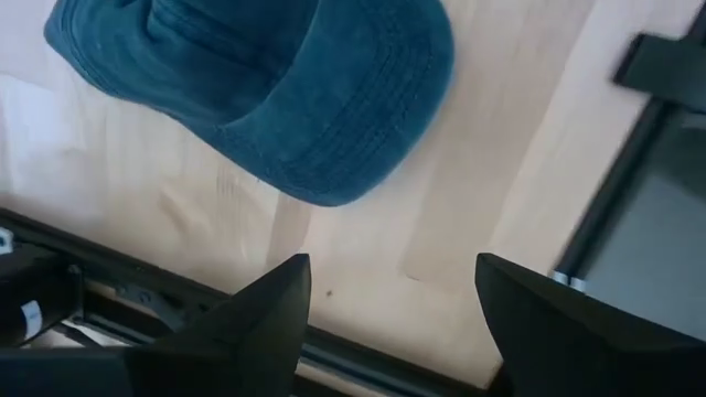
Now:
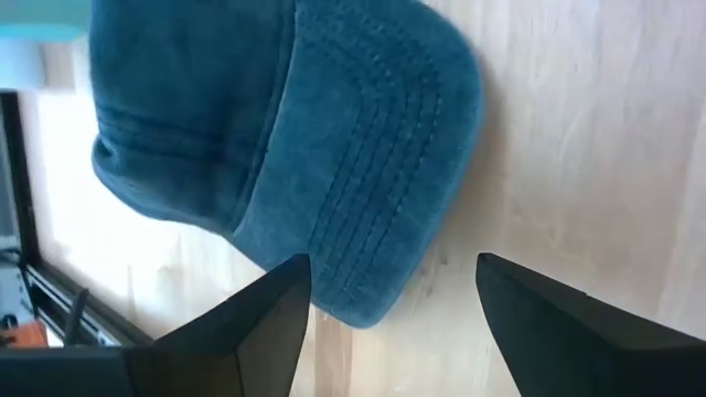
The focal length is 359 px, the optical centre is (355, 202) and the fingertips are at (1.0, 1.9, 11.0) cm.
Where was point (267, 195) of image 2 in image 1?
[284, 100]
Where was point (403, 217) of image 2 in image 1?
[398, 133]
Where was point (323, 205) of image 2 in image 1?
[338, 116]
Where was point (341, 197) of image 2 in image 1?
[354, 112]
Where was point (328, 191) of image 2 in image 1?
[344, 106]
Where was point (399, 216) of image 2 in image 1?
[395, 132]
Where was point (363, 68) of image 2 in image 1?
[381, 18]
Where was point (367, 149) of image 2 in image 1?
[380, 81]
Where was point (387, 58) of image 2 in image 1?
[399, 14]
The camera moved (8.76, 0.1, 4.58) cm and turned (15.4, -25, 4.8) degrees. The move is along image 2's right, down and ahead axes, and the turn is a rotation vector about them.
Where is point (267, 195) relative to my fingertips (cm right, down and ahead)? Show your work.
Same point in image 1: (284, 100)
Lens distortion: small
Corrected for the turn = (284, 100) rotated by (-15.4, 25, -4.8) degrees = (440, 200)
Disparity in x = 440 - 267 = 173 px
Pixels from centre = 440 - 355 = 85 px
Depth = (focal length · move right - pixels from centre · move ahead) / disparity = (359 · 8.76 - 85 · 4.58) / 173 = (3144.84 - 389.3) / 173 = 2755.54 / 173 = 15.9 cm
Right of the camera = (x - centre x) · depth / focal length = (267 - 355) · 15.9 / 359 = -3.9 cm
Down from the camera = (y - centre y) · depth / focal length = (195 - 202) · 15.9 / 359 = -0.3 cm
From the fingertips = (right, down, depth) - fingertips = (-3.9, -0.3, 15.9) - (1.0, 1.9, 11.0) = (-4.9, -2.2, 4.9) cm
Between the fingers? no
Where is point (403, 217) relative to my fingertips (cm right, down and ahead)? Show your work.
Same point in image 1: (398, 133)
Lens distortion: small
Corrected for the turn = (398, 133) rotated by (-15.4, 25, -4.8) degrees = (573, 217)
Disparity in x = 573 - 403 = 170 px
Pixels from centre = 573 - 355 = 218 px
Depth = (focal length · move right - pixels from centre · move ahead) / disparity = (359 · 8.76 - 218 · 4.58) / 170 = (3144.84 - 998.44) / 170 = 2146.4 / 170 = 12.6 cm
Right of the camera = (x - centre x) · depth / focal length = (403 - 355) · 12.6 / 359 = 1.7 cm
Down from the camera = (y - centre y) · depth / focal length = (217 - 202) · 12.6 / 359 = 0.5 cm
From the fingertips = (right, down, depth) - fingertips = (1.7, 0.5, 12.6) - (1.0, 1.9, 11.0) = (0.7, -1.4, 1.6) cm
Between the fingers? no
